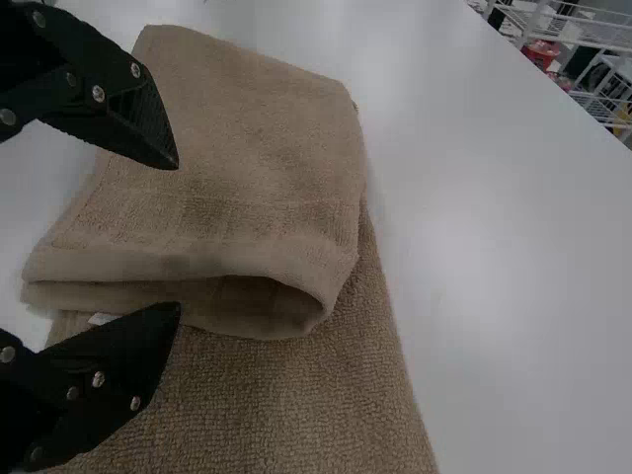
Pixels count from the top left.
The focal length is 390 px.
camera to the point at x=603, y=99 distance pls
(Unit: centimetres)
173.3 cm

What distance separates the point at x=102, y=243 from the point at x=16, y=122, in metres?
0.123 m

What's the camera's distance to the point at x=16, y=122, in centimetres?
9.4 cm

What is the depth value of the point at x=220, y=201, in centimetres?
23.0 cm

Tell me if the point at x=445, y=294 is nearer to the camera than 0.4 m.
yes

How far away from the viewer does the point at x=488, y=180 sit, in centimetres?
33.3 cm

